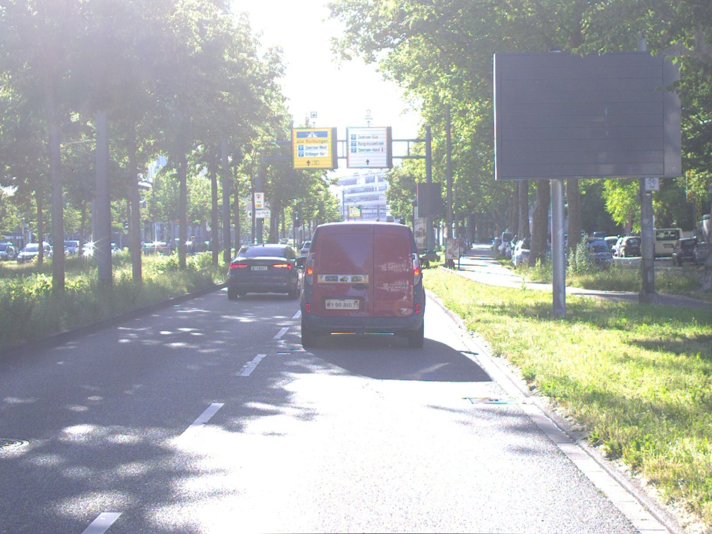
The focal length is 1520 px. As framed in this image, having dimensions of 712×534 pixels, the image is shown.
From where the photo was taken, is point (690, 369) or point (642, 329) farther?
point (642, 329)

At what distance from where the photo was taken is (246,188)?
68.9 meters

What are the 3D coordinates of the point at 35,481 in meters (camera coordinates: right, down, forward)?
(-2.04, 1.36, 9.77)

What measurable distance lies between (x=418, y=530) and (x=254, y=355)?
1224cm

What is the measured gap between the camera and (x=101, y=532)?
8.08 meters

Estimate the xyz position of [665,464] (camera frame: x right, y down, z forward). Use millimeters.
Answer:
(1981, 1256, 9719)

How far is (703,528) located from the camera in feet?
26.4

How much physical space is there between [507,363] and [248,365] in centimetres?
330

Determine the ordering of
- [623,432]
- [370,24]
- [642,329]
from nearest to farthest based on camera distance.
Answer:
[623,432] → [642,329] → [370,24]

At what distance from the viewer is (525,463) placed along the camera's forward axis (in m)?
10.8

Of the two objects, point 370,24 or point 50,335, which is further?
point 370,24

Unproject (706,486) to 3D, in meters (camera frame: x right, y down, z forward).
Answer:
(1.99, 1.24, 8.64)

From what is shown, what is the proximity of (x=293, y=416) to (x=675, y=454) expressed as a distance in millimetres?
4363

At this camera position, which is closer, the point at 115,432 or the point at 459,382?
the point at 115,432

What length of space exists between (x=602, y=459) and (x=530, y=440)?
3.79 feet

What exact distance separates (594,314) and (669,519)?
18270mm

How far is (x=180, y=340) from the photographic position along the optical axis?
22942 mm

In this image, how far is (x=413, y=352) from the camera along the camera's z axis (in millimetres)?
20760

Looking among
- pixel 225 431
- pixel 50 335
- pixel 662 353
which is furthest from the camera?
pixel 50 335

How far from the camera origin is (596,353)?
18345 millimetres

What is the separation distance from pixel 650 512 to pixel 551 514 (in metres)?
0.60

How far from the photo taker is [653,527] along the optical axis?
27.6 ft

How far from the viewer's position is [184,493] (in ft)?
30.7
